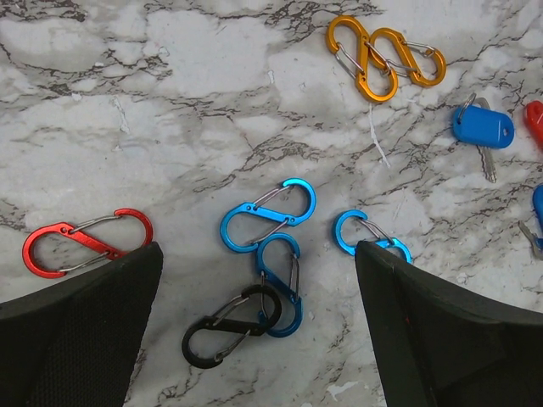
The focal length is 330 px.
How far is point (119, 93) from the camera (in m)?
0.15
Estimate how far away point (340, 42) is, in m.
0.18
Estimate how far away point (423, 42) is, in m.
0.19
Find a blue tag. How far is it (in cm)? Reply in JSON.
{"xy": [485, 127], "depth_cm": 19.8}
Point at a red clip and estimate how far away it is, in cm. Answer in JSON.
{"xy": [72, 232], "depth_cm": 13.8}
